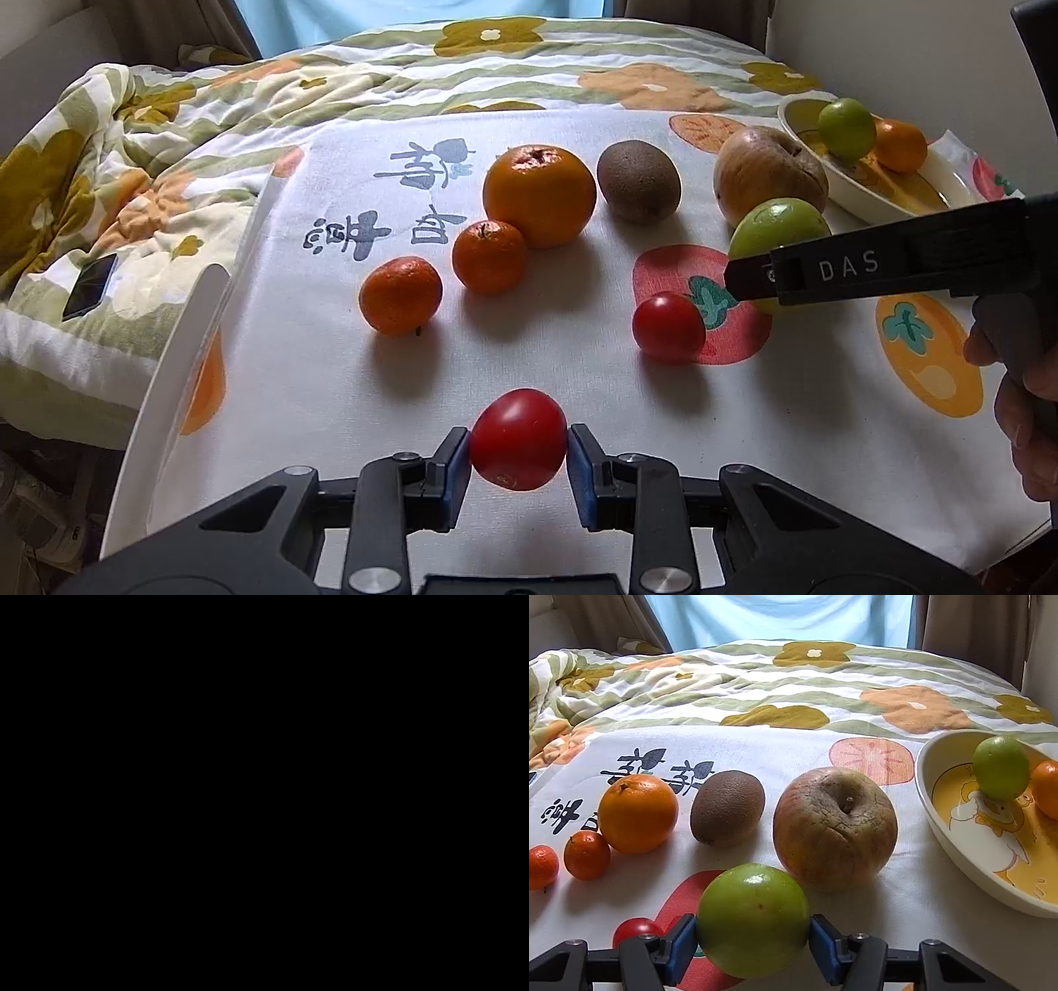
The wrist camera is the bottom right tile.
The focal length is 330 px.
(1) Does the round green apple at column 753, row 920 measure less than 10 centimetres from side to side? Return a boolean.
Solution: True
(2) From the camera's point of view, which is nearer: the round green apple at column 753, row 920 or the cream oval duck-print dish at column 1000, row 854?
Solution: The round green apple.
